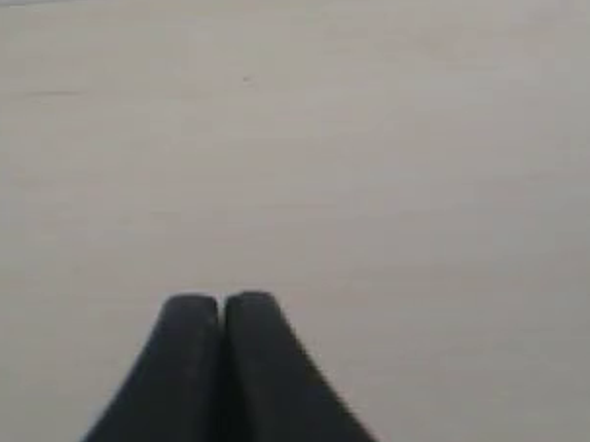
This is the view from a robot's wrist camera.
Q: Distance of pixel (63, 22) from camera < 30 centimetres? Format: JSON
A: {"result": false}
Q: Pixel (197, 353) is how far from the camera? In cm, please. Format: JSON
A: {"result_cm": 10.1}
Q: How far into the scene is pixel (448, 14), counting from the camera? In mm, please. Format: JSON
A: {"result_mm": 545}
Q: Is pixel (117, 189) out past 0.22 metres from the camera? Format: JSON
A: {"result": true}
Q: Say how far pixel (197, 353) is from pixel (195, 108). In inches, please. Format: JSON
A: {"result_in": 14.7}
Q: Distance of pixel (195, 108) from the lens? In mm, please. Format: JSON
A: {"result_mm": 466}
